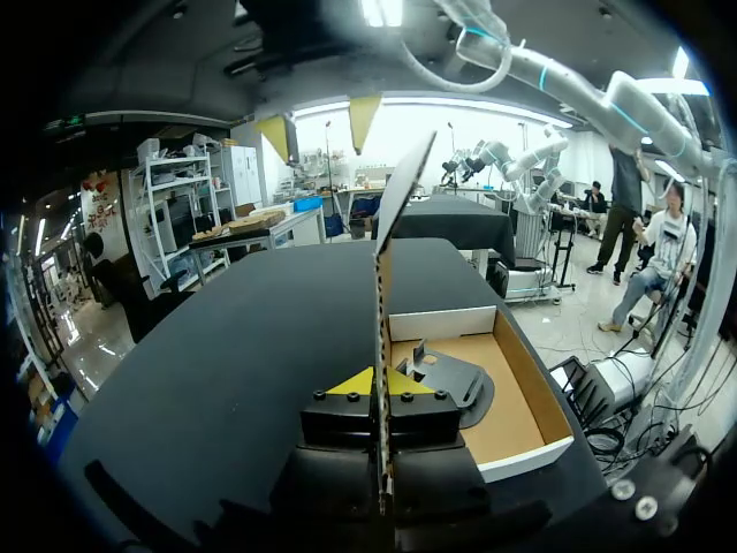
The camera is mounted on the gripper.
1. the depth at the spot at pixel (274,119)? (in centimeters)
Its depth is about 12.3 cm.
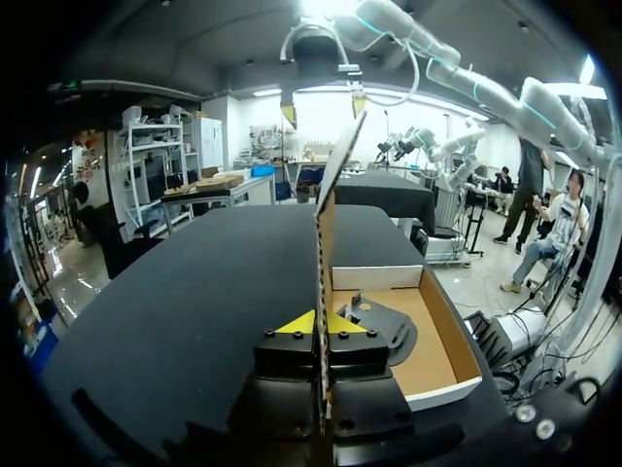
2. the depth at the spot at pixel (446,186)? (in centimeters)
Its depth is about 161.3 cm.
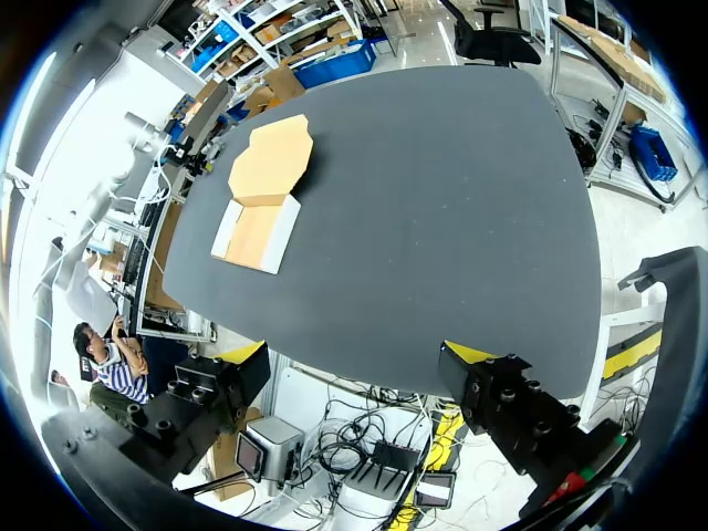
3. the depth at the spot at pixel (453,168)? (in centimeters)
Its depth is about 32.1 cm.
